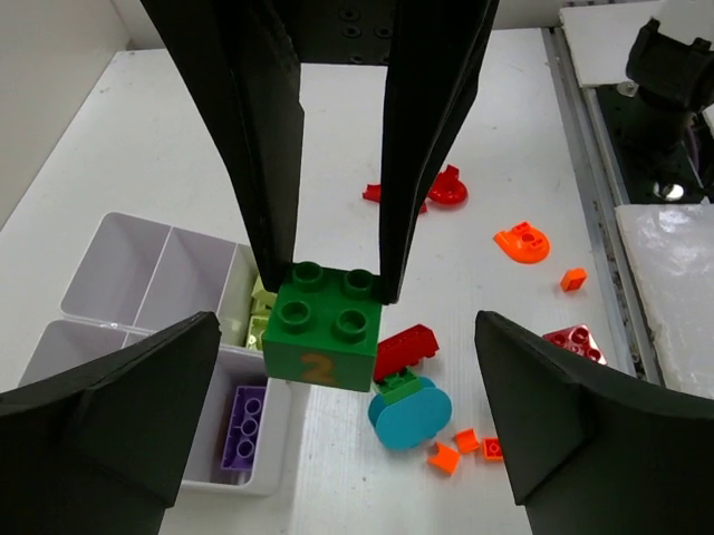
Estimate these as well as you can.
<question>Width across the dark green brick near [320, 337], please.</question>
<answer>1.2 in.</answer>
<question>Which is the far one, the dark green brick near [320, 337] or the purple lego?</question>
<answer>The purple lego.</answer>
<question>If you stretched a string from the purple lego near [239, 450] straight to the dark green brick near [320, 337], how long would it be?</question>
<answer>9.9 in.</answer>
